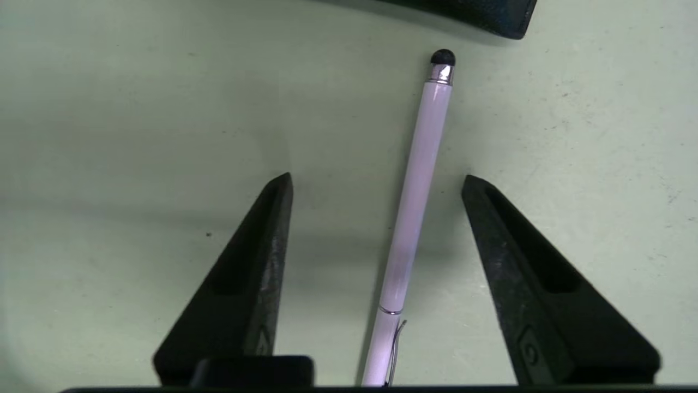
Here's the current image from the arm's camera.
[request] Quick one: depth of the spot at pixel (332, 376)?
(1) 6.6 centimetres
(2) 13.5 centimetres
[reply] (2) 13.5 centimetres
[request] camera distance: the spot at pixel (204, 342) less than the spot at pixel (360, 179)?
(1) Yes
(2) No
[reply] (1) Yes
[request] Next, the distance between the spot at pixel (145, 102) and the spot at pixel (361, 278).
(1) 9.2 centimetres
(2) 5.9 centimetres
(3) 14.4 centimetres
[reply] (1) 9.2 centimetres
